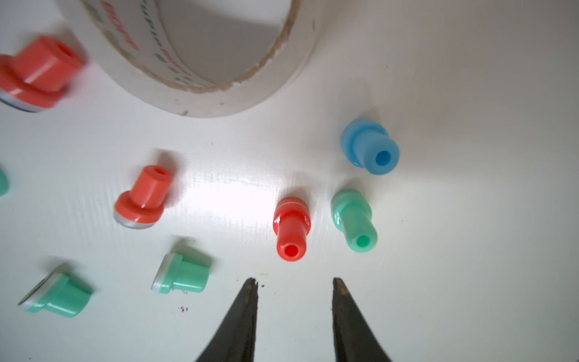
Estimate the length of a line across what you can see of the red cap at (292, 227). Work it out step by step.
Real size ≈ 4.1 cm
Opposite edges: (292, 197), (292, 261)
Size in the image = 261 − 197 = 64 px
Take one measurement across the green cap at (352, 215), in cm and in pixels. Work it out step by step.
Real size ≈ 3.9 cm
Opposite edges: (346, 189), (361, 252)
Size in the image = √((361 − 346)² + (252 − 189)²) = 65 px
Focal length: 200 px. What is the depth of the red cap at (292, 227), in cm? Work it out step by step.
Depth = focal length × real size / size in the image = 200 × 4.1 / 64 = 12.8 cm
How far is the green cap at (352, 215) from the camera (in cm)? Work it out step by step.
Depth = focal length × real size / size in the image = 200 × 3.9 / 65 = 12.0 cm
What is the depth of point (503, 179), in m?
0.147
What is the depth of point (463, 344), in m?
0.210
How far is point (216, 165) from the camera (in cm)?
13.9
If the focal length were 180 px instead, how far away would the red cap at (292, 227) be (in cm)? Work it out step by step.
Depth = focal length × real size / size in the image = 180 × 4.1 / 64 = 11.5 cm
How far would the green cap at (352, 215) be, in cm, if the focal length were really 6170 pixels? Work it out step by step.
Depth = focal length × real size / size in the image = 6170 × 3.9 / 65 = 370.2 cm
